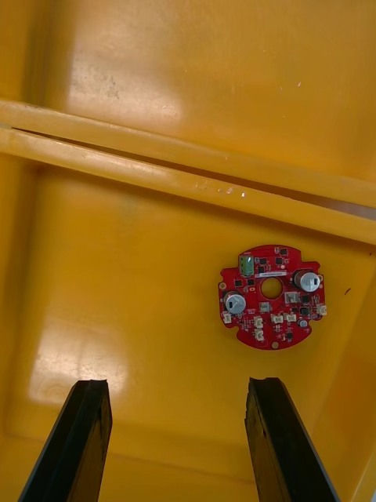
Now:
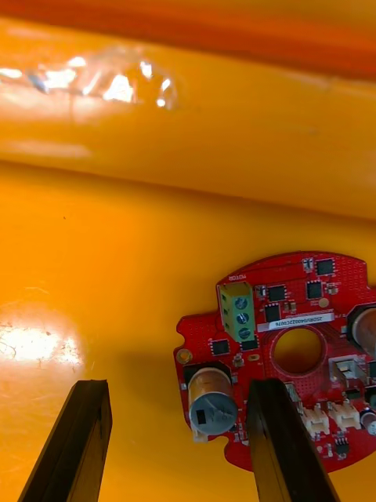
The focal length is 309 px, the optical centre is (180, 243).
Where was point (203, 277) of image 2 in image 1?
[233, 252]
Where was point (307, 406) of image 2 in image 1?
[275, 314]
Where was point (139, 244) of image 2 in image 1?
[208, 235]
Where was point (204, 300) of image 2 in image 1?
[232, 263]
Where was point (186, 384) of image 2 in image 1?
[222, 299]
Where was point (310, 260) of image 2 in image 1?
[277, 248]
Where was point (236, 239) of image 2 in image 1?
[248, 237]
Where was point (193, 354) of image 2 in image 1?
[227, 285]
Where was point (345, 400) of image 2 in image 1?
[291, 312]
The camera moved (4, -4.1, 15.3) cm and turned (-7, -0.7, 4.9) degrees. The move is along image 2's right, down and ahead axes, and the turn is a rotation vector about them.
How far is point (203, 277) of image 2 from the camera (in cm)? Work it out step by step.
In image 1: (233, 252)
Lens distortion: small
Without the rotation = (233, 252) rotated by (7, 0.7, -4.9) degrees = (236, 209)
Shift in y = 209 - 277 = -68 px
Pixels from centre = 209 - 243 = -34 px
Depth = (focal length * move down - pixels from centre * move ahead) / shift = (309 * (-4.1) - (-34) * 15.3) / (-68) = (-1266.9 - (-520.2)) / (-68) = -746.7 / (-68) = 11.0 cm
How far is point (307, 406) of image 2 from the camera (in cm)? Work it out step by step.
In image 1: (275, 314)
Lens distortion: small
Without the rotation = (275, 314) rotated by (7, 0.7, -4.9) degrees = (281, 267)
Shift in y = 267 - 406 = -139 px
Pixels from centre = 267 - 243 = 24 px
Depth = (focal length * move down - pixels from centre * move ahead) / shift = (309 * (-4.1) - 24 * 15.3) / (-139) = (-1266.9 - 367.2) / (-139) = -1634.1 / (-139) = 11.8 cm
